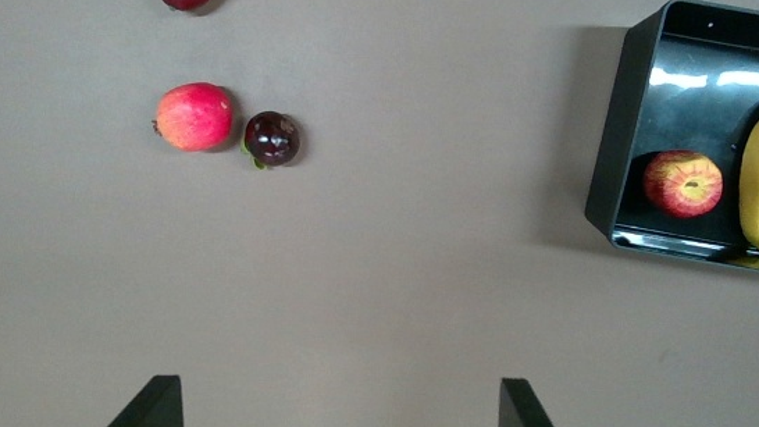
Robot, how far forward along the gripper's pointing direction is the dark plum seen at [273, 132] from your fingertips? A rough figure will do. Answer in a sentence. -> To be level with the dark plum seen at [273, 132], the gripper must still advance 0.42 m.
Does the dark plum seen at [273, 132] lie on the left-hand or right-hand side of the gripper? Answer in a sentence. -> To bring the tool in line with the dark plum seen at [273, 132], nudge it left.
